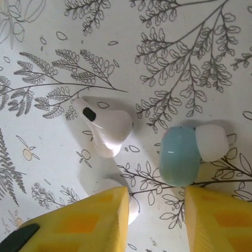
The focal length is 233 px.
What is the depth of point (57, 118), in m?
0.12
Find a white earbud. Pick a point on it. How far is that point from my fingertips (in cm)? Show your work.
Where the fingertips would meet: at (156, 197), depth ≈ 9.3 cm
White earbud: at (104, 127), depth ≈ 8.7 cm
Forward = object depth - fingertip depth = 8.7 - 9.3 = -0.6 cm
Right of the fingertips ≈ -1.9 cm
Down from the fingertips ≈ -2.9 cm
Total distance = sqrt(forward^2 + right^2 + down^2) = sqrt((-0.6)^2 + (-1.9)^2 + (-2.9)^2) = 3.5 cm
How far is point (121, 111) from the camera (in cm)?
9.3
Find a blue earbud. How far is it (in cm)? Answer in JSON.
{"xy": [183, 156], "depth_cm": 7.5}
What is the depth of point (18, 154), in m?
0.15
